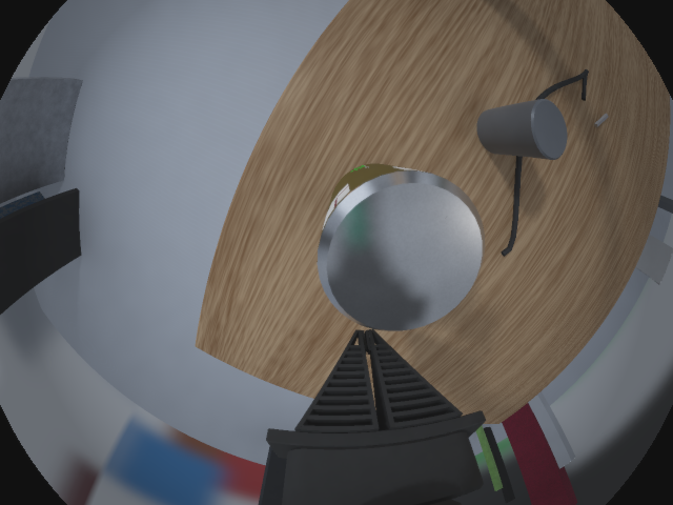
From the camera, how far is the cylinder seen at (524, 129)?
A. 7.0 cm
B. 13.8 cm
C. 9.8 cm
C
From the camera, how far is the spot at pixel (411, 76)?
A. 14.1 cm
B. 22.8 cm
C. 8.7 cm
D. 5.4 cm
A
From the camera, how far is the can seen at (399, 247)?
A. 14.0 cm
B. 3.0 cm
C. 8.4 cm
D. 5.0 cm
C
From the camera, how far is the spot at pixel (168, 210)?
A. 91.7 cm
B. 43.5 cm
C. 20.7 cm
A
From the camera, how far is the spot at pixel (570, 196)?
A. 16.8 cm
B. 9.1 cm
A
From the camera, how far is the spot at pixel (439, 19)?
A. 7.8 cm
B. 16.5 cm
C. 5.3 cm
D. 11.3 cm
D
